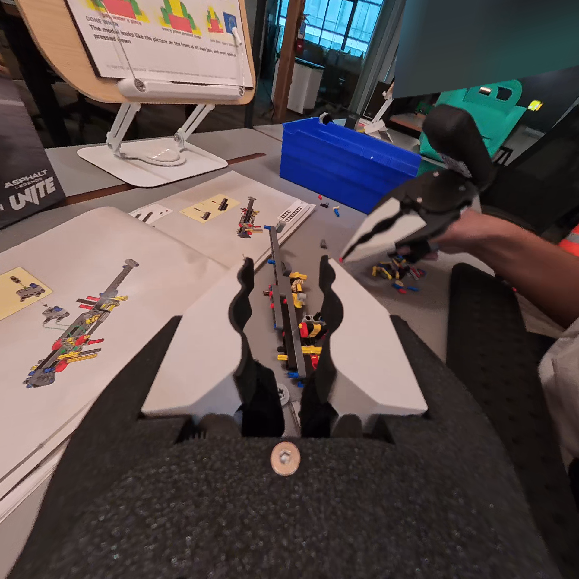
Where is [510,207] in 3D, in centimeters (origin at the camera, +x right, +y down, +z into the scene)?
(94.9, -35.4, 104.3)

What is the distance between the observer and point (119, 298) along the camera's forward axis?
23.2 cm

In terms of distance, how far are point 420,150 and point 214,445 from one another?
57.60 inches

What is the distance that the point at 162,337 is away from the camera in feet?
0.274

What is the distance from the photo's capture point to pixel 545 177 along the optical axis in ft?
3.192

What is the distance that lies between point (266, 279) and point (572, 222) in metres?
5.112

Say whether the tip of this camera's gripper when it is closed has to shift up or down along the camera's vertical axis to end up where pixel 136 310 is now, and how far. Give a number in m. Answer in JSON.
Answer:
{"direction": "down", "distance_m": 0.034}

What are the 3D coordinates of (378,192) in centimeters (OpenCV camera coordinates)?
(17.7, -19.2, 48.2)

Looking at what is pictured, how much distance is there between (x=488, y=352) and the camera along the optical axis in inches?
10.92

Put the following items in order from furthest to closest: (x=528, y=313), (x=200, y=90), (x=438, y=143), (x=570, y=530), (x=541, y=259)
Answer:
(x=528, y=313) > (x=200, y=90) > (x=541, y=259) > (x=438, y=143) > (x=570, y=530)

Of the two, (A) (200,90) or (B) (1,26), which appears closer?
(A) (200,90)

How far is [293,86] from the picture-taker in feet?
14.696

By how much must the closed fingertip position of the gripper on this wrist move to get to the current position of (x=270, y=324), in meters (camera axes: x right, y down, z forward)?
(-0.020, 0.052, 0.108)

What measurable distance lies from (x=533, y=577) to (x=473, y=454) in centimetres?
1.8

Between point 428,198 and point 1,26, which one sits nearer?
point 428,198

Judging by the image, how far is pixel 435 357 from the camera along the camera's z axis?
7.7 cm

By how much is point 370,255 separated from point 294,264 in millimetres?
102

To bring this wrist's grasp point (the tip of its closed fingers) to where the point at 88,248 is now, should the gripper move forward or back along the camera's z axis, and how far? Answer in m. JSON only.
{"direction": "forward", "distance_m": 0.106}

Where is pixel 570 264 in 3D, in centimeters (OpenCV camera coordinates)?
(37.4, -3.3, 32.3)

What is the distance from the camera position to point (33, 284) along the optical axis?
0.222m

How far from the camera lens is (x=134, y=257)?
266 millimetres

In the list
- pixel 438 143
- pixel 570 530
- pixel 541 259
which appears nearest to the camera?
pixel 570 530

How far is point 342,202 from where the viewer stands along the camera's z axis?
528mm

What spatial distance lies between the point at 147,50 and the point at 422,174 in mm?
383

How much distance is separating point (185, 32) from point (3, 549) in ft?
1.779

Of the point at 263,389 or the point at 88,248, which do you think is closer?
the point at 263,389

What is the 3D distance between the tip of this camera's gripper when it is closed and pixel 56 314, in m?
0.212
